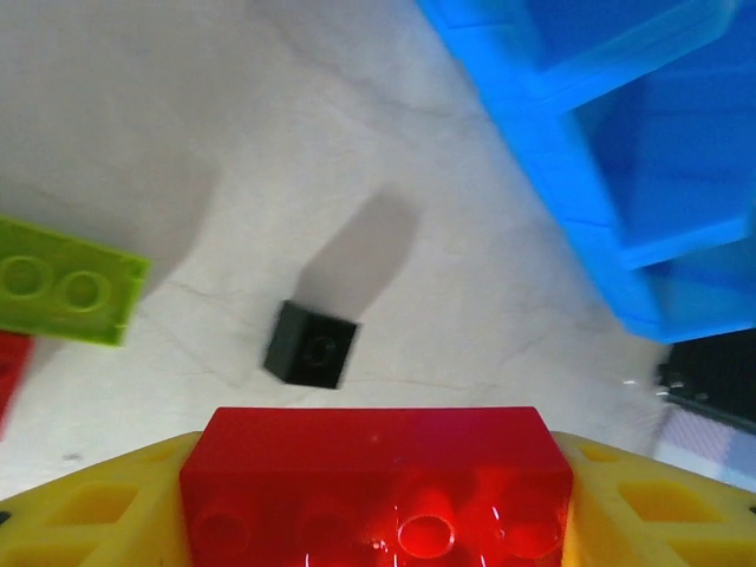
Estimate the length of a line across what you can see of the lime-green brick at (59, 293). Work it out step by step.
True size ≈ 3.0 cm
Edge pixels: (47, 335), (75, 239)
Apparent size = √((75 - 47)² + (335 - 239)²) = 100 px
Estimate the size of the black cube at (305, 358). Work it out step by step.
True size ≈ 3.1 cm
Edge pixels: (296, 385), (321, 313)
Apparent size = √((321 - 296)² + (385 - 313)²) = 76 px
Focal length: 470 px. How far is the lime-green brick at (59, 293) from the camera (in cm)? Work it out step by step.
Depth = focal length · true size / apparent size = 470 · 3.0 / 100 = 14.1 cm
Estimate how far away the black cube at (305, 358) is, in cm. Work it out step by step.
Depth = focal length · true size / apparent size = 470 · 3.1 / 76 = 19.2 cm
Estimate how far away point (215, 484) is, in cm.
7.1
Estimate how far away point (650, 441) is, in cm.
66.5
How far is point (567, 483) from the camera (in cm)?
7.6
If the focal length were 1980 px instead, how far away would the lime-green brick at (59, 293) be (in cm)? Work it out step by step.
Depth = focal length · true size / apparent size = 1980 · 3.0 / 100 = 59.4 cm
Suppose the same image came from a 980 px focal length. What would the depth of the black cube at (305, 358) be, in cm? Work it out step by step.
Depth = focal length · true size / apparent size = 980 · 3.1 / 76 = 40.0 cm
